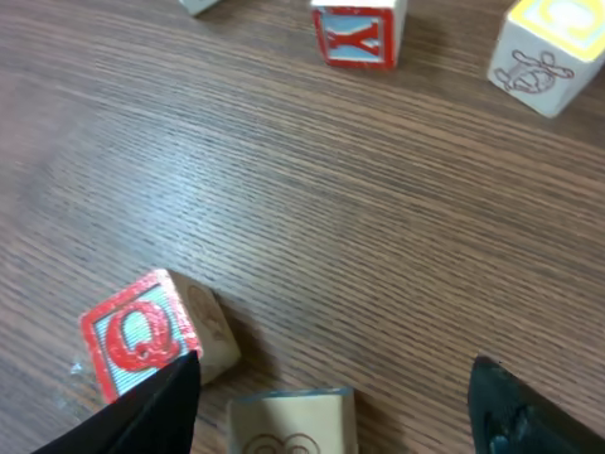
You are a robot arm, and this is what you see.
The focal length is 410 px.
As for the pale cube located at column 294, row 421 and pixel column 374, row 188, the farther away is pixel column 374, row 188.
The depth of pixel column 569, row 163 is 13.5 cm.
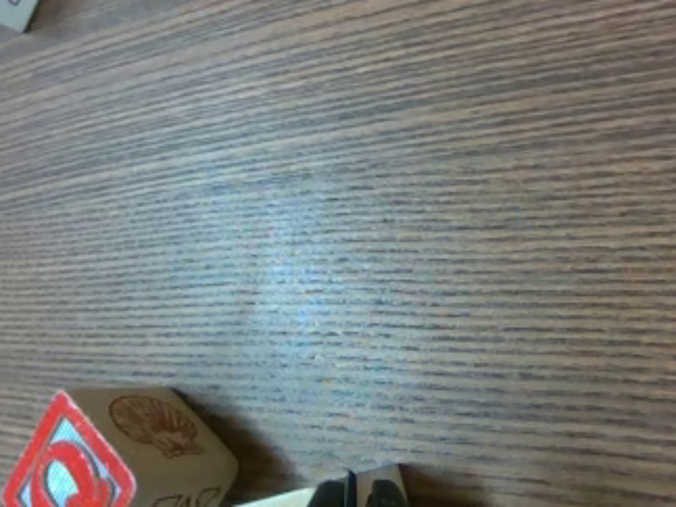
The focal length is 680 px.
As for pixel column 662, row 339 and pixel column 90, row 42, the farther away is pixel column 90, row 42.
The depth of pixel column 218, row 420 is 15.4 cm.
